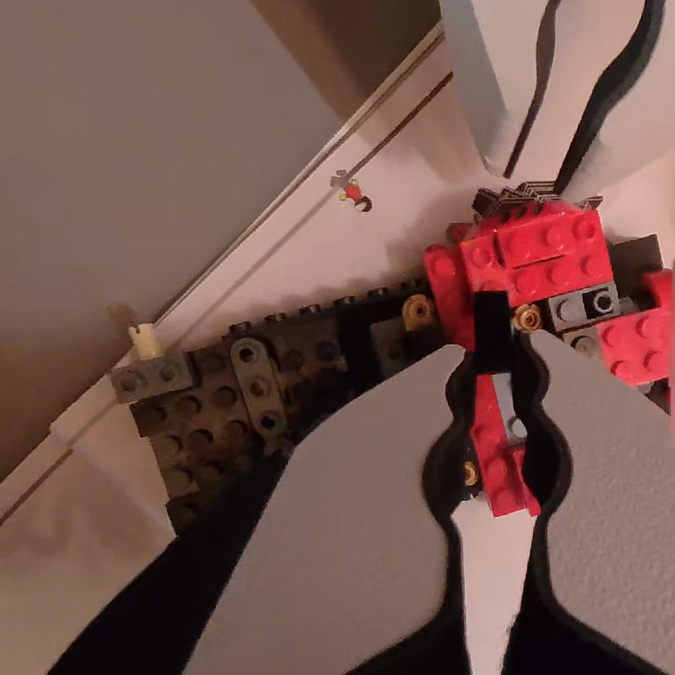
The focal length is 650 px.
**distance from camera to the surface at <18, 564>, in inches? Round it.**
Somewhere near 7 in.

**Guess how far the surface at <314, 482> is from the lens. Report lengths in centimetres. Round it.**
Somewhere near 9 cm.

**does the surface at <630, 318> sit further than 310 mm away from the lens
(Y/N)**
N

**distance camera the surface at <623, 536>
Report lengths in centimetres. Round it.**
7 cm, roughly.

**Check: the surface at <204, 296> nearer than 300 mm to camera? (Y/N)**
Y

